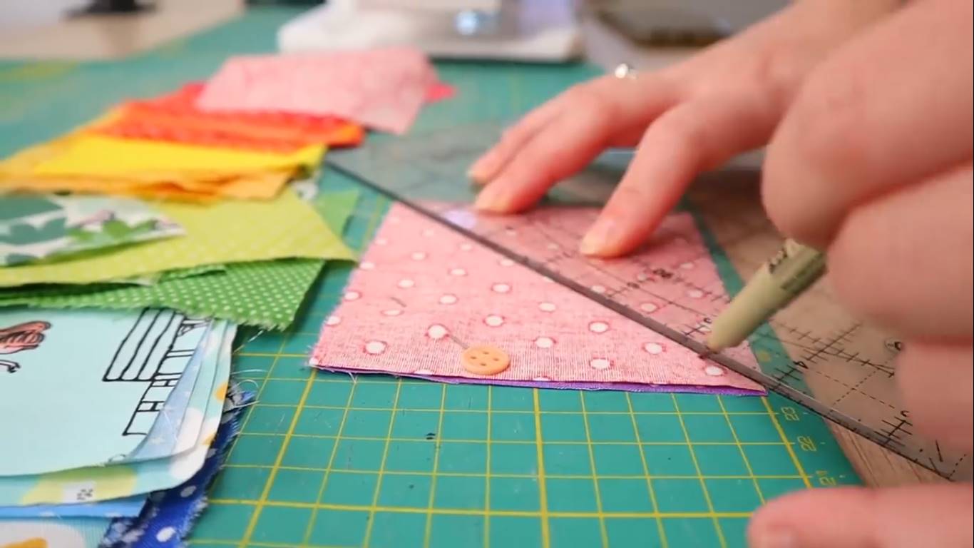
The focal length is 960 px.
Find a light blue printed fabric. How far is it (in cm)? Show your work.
Location: (185, 403)
Edges: (151, 459), (226, 322)
Span in the image = sqrt((226 - 151)^2 + (459 - 322)^2) = 156 px
Actual span ≈ 3.2 cm
Depth = focal length * actual span / span in the image = 960 * 3.2 / 156 = 19.7 cm
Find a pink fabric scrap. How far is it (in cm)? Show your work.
Location: (518, 309)
Edges: (342, 301), (751, 356)
Span in the image = sqrt((751 - 342)^2 + (356 - 301)^2) = 413 px
Actual span ≈ 10.1 cm
Depth = focal length * actual span / span in the image = 960 * 10.1 / 413 = 23.5 cm
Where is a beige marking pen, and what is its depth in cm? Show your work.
Location: (766, 294)
Edges: (708, 348), (817, 250)
Span in the image = sqrt((817 - 708)^2 + (348 - 250)^2) = 147 px
Actual span ≈ 3.1 cm
Depth = focal length * actual span / span in the image = 960 * 3.1 / 147 = 20.2 cm
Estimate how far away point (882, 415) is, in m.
0.202
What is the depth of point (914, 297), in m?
0.148
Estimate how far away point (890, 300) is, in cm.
15.1
